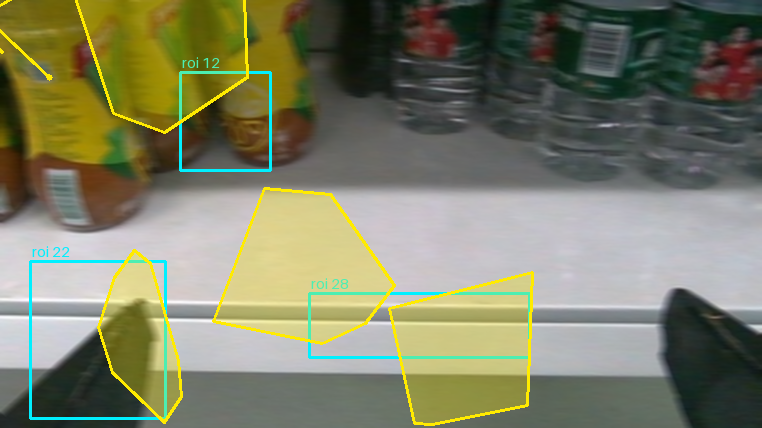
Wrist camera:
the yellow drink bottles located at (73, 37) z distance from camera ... 12.0 inches
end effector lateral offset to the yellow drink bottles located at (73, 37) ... Left by 5.6 inches
